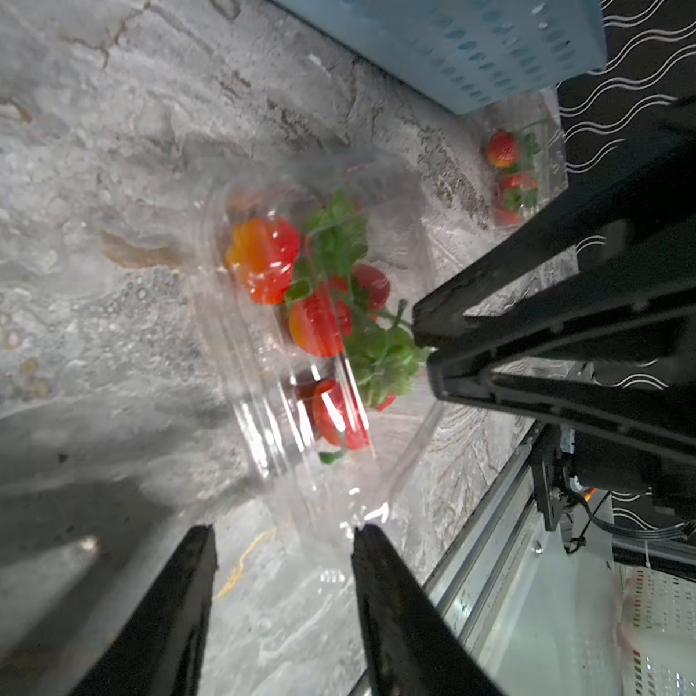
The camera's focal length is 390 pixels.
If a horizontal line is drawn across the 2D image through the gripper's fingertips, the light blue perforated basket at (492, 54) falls above it.
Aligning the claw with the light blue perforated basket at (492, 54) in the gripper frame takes 103 mm to the right and 118 mm up.
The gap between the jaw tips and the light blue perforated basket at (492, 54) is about 235 mm.
